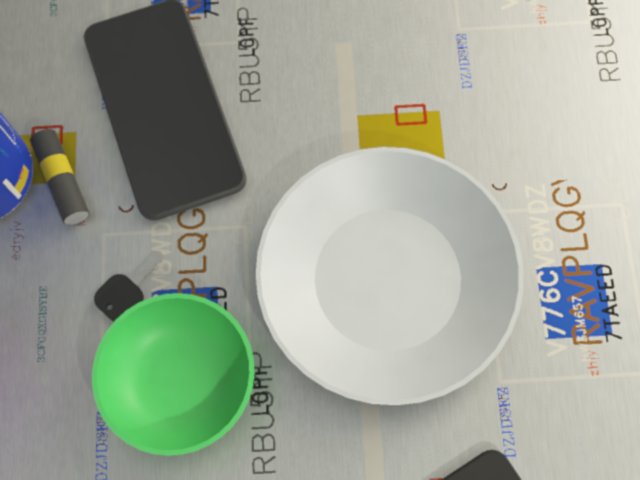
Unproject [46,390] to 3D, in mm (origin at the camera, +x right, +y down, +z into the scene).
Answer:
(-173, 95, 578)

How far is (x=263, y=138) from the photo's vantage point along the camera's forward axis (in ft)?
2.060

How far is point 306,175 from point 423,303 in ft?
0.367

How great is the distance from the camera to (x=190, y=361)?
57.8cm

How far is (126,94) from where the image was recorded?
2.068 ft

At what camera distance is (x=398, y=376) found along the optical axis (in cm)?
56.3

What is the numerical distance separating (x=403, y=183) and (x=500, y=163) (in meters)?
0.071

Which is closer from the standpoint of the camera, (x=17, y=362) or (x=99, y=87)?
(x=17, y=362)

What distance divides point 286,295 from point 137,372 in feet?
0.345

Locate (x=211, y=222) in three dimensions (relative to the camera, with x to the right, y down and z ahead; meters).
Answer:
(-0.072, -0.012, 0.610)

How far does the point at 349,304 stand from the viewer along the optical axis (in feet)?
1.927

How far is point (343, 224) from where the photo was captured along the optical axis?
1.981 feet

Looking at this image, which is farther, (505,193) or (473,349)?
(505,193)

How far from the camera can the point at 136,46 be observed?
642mm

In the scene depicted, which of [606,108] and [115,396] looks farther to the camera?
[606,108]

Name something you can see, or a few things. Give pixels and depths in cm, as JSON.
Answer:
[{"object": "key", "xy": [124, 289], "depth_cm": 59.4}, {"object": "battery", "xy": [59, 177], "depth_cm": 60.2}]

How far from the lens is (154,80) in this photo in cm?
63.3

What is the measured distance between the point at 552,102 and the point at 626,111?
51mm
